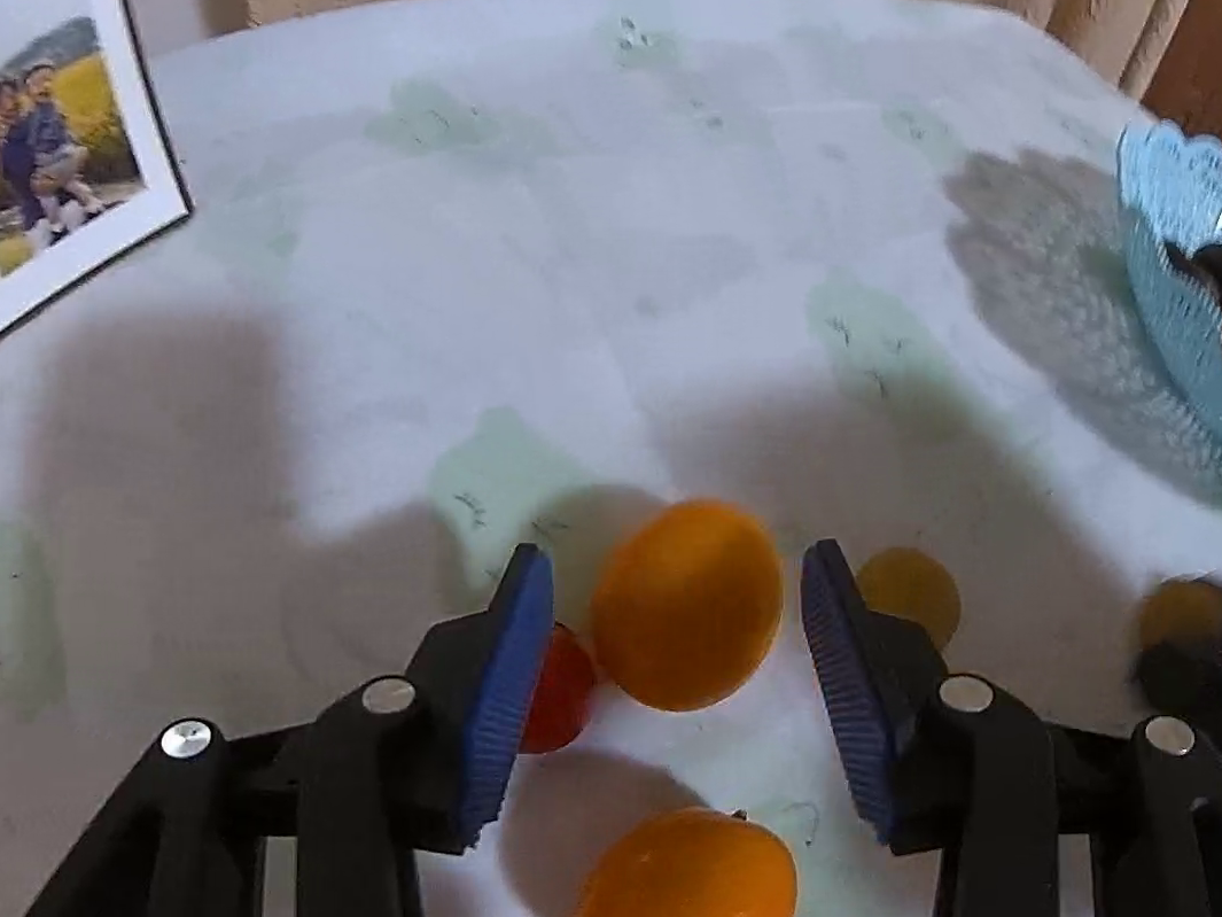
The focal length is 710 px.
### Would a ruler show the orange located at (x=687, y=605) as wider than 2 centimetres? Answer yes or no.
Yes

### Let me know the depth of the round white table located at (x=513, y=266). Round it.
22 centimetres

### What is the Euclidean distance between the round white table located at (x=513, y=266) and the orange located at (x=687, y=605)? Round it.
13 centimetres

